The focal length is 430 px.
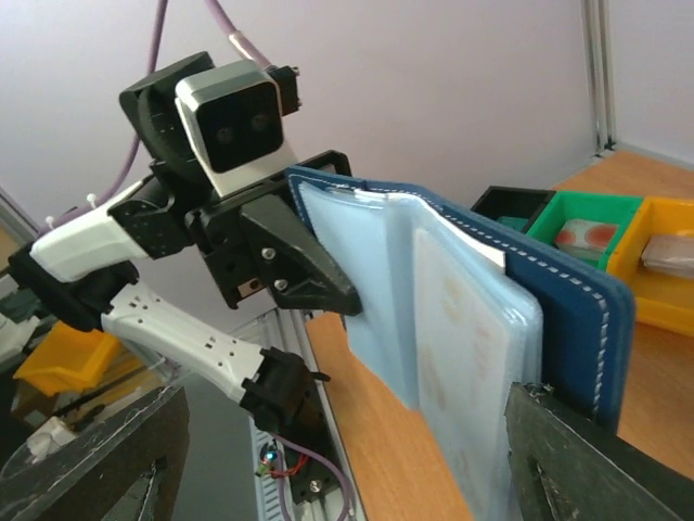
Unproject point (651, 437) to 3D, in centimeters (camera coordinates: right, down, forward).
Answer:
(31.8, 18.7, 43.6)

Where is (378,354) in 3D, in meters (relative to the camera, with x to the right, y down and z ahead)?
(0.015, 0.042, 0.184)

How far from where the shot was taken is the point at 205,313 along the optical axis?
833 millimetres

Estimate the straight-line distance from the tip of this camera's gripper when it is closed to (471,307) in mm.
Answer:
38

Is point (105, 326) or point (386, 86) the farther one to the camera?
point (386, 86)

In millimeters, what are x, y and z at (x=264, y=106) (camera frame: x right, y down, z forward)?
(-38, -71, 202)

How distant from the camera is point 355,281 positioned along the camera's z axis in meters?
0.180

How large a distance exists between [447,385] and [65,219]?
498mm

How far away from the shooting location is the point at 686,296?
533 mm

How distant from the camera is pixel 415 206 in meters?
0.129

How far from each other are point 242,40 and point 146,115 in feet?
0.253

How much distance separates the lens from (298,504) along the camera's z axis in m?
0.530

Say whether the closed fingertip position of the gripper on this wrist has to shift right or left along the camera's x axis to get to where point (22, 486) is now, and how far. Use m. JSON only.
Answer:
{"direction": "left", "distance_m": 0.043}

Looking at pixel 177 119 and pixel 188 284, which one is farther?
pixel 188 284

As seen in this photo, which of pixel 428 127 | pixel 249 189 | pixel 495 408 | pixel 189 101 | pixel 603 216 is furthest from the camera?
pixel 428 127

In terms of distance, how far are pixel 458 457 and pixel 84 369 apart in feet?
2.882

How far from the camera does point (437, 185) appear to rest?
2.741 feet

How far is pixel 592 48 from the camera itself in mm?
775

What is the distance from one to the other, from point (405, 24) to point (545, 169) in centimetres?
43.2

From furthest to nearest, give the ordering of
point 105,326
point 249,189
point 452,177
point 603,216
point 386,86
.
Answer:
point 452,177 > point 386,86 > point 603,216 > point 105,326 > point 249,189

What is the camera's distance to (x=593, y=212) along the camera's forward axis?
0.648 meters

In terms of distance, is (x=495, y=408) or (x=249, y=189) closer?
(x=495, y=408)

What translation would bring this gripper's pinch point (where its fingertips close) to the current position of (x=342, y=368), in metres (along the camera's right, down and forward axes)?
(-0.004, 0.145, 0.590)

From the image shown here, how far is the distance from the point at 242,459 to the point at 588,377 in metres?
0.634

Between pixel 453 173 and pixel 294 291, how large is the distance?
2.202 feet

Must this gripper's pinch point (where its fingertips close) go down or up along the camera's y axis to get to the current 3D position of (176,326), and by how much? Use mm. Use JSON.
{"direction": "down", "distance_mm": 50}

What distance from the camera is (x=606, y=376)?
0.270 feet
